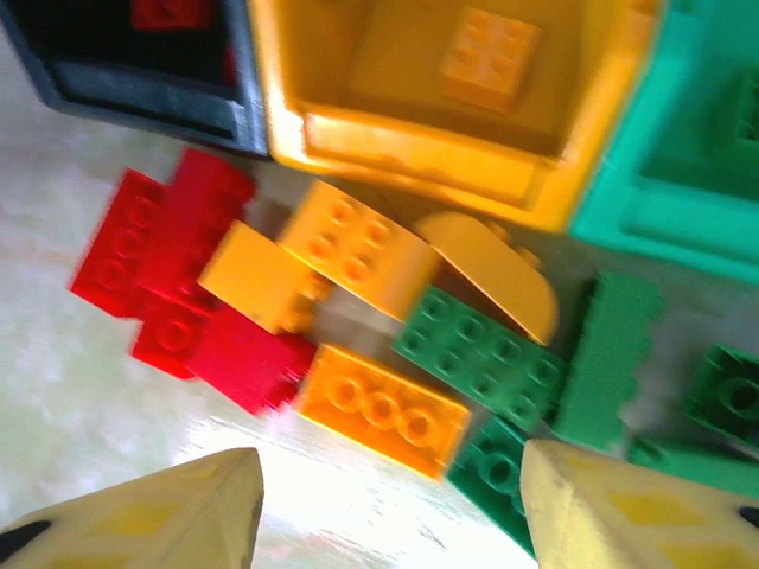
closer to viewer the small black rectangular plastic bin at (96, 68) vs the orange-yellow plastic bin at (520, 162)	orange-yellow plastic bin
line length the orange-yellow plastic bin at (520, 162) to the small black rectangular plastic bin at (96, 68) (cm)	18.1
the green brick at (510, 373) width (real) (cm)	3.0
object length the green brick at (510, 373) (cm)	6.4
